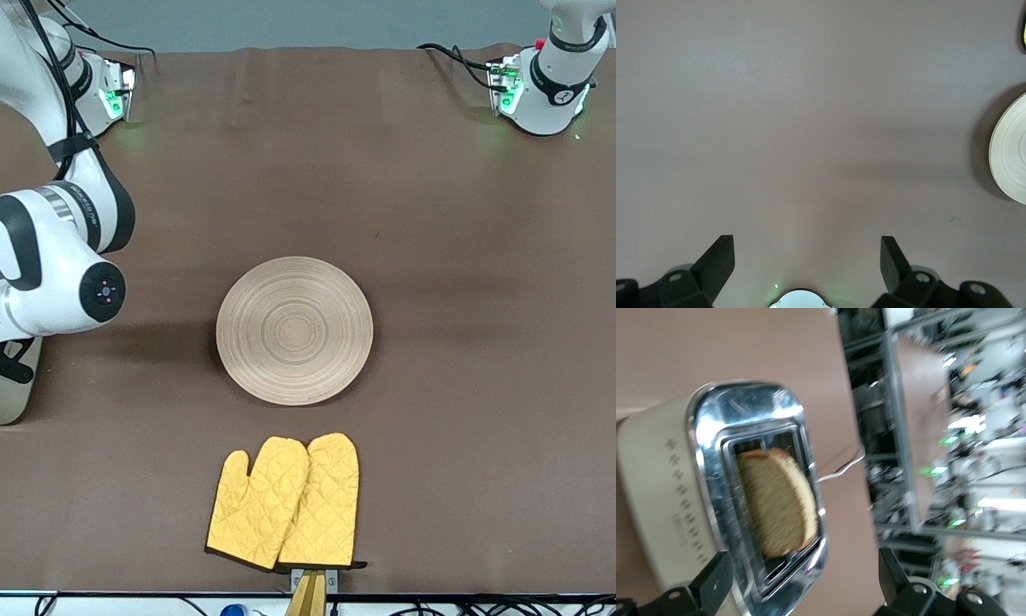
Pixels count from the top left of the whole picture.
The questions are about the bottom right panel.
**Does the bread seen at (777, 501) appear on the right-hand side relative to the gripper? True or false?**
False

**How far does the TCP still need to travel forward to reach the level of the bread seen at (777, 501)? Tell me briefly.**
That'd be 0.07 m.

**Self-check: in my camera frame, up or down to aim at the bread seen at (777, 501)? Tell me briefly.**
Nudge it up.

